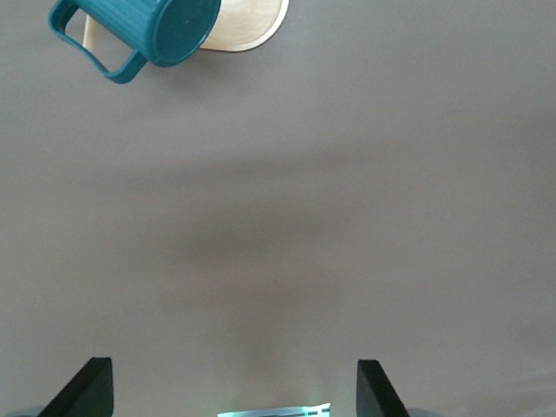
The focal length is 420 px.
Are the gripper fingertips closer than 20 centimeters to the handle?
no
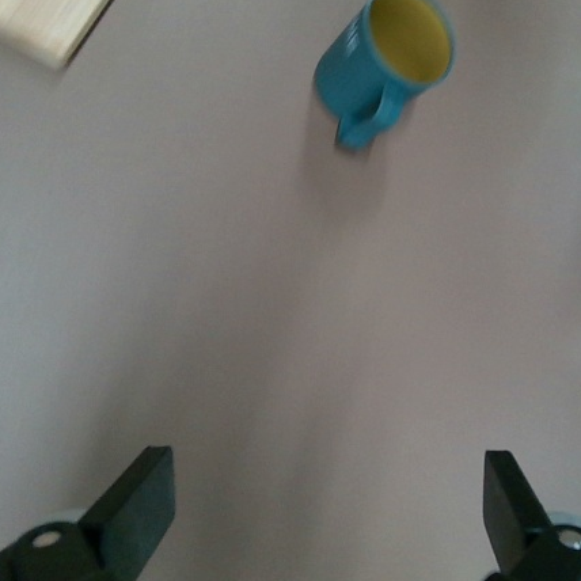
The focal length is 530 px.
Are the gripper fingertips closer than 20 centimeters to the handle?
no
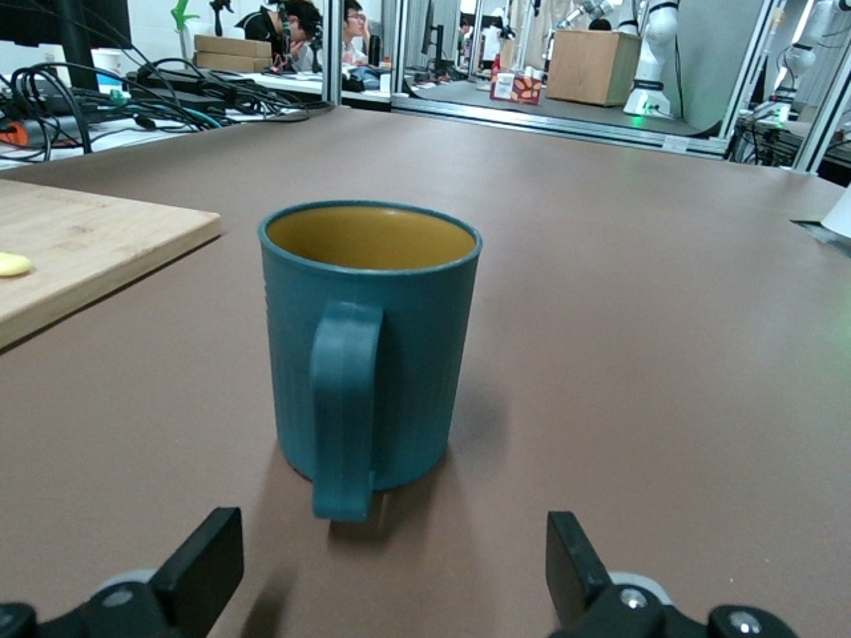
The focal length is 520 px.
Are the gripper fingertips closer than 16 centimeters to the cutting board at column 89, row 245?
no
